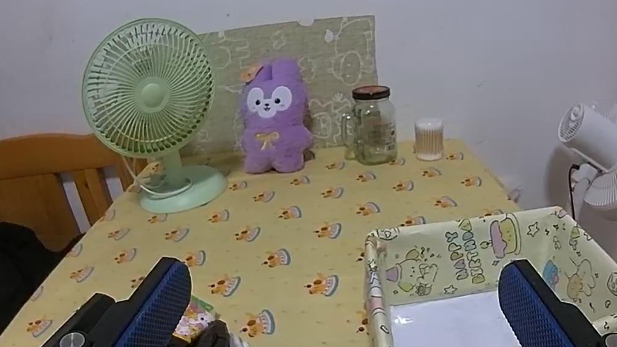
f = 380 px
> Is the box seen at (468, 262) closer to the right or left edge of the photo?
right
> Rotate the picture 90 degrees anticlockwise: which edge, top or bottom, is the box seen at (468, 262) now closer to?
top
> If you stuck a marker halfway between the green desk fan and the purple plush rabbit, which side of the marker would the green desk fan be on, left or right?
left
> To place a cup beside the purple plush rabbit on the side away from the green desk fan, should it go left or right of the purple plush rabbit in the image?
right
